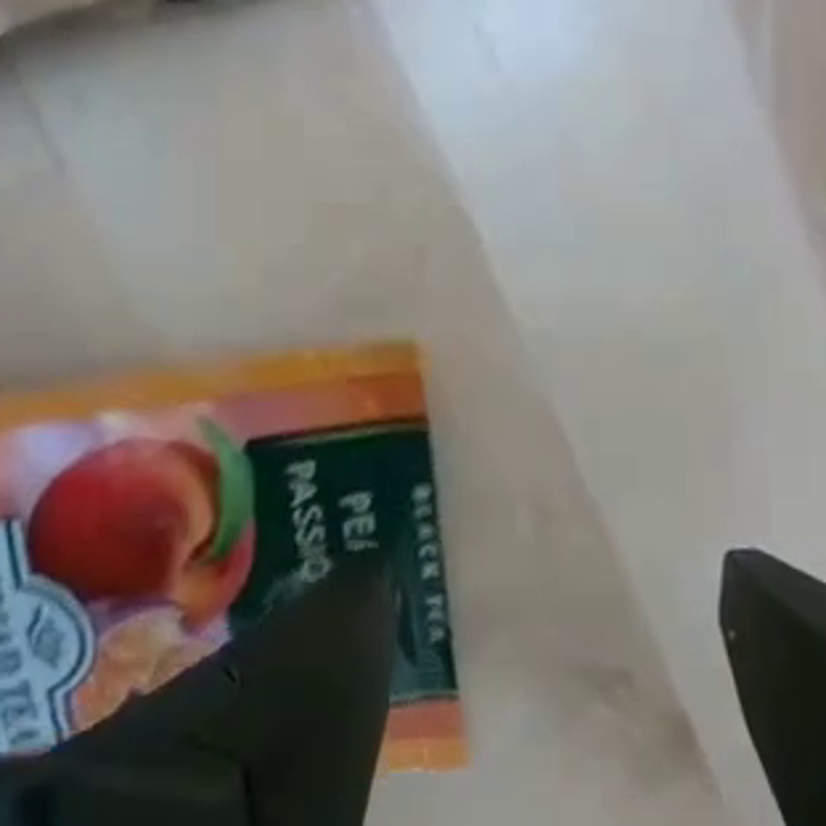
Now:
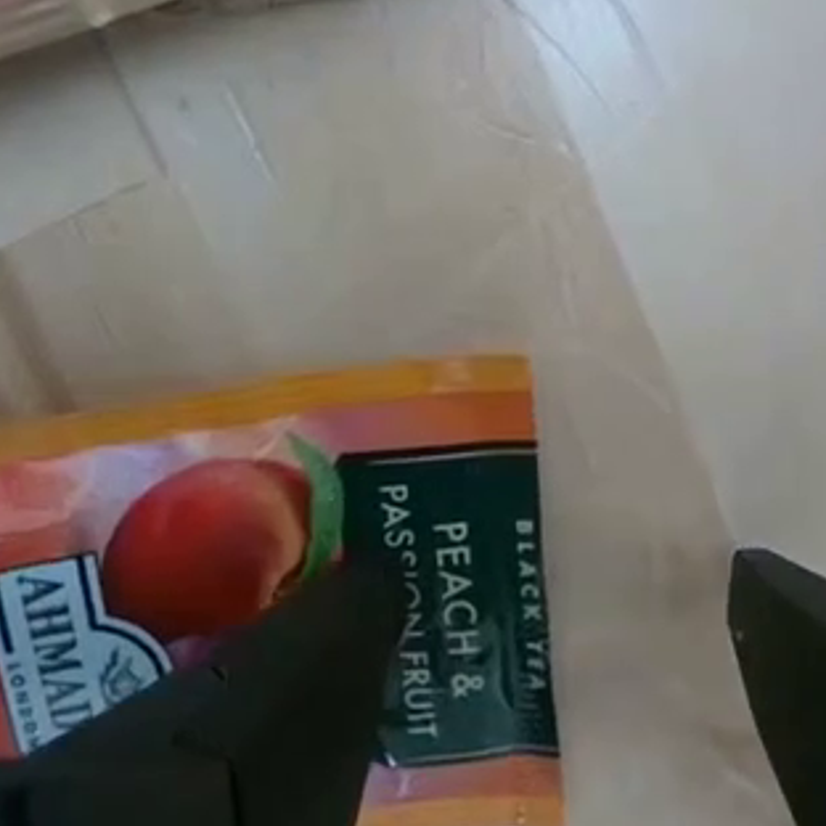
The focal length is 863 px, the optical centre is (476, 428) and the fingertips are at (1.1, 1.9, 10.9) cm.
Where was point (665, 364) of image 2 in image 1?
[529, 351]
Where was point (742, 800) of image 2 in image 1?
[615, 734]
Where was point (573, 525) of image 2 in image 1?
[460, 488]
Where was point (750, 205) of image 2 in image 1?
[595, 211]
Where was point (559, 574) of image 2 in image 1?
[451, 533]
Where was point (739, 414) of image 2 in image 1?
[597, 396]
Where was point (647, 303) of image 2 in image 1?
[511, 296]
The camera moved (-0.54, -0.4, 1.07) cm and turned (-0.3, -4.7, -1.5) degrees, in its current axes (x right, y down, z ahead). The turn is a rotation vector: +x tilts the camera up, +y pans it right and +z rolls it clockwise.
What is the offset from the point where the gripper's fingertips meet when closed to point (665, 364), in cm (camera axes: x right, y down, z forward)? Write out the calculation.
Match in image 1: (529, 351)
Lens distortion: small
Corrected for the turn = (529, 351) rotated by (0.3, 4.7, 1.5) degrees = (603, 348)
Shift in x = 603 - 665 = -62 px
Pixels from centre = 603 - 476 = 127 px
Depth = (focal length · move right - pixels from centre · move ahead) / shift = (863 · (-0.54) - 127 · 1.07) / (-62) = (-466.02 - 135.89) / (-62) = -601.91 / (-62) = 9.7 cm
Right of the camera = (x - centre x) · depth / focal length = (665 - 476) · 9.7 / 863 = 2.1 cm
Down from the camera = (y - centre y) · depth / focal length = (364 - 428) · 9.7 / 863 = -0.7 cm
From the fingertips = (right, down, depth) - fingertips = (2.1, -0.7, 9.7) - (1.1, 1.9, 10.9) = (1.0, -2.6, -1.2) cm
Between the fingers? no
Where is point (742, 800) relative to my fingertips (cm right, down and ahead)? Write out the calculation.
Match in image 1: (615, 734)
Lens distortion: small
Corrected for the turn = (615, 734) rotated by (0.3, 4.7, 1.5) degrees = (680, 738)
Shift in x = 680 - 742 = -62 px
Pixels from centre = 680 - 476 = 204 px
Depth = (focal length · move right - pixels from centre · move ahead) / shift = (863 · (-0.54) - 204 · 1.07) / (-62) = (-466.02 - 218.28) / (-62) = -684.3 / (-62) = 11.0 cm
Right of the camera = (x - centre x) · depth / focal length = (742 - 476) · 11.0 / 863 = 3.4 cm
Down from the camera = (y - centre y) · depth / focal length = (800 - 428) · 11.0 / 863 = 4.7 cm
From the fingertips = (right, down, depth) - fingertips = (3.4, 4.7, 11.0) - (1.1, 1.9, 10.9) = (2.3, 2.8, 0.1) cm
Between the fingers? no
